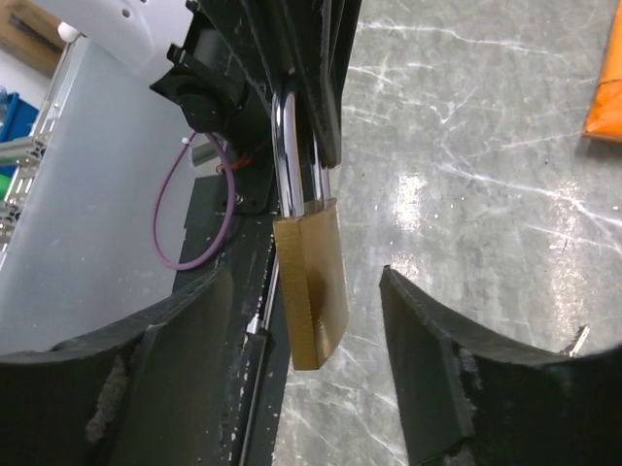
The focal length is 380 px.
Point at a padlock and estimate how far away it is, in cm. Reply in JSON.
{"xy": [307, 240], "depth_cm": 11.9}
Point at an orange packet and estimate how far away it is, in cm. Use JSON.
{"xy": [604, 123], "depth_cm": 27.5}
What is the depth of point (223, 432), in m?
0.345
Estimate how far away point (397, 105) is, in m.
0.381
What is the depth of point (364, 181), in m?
0.370
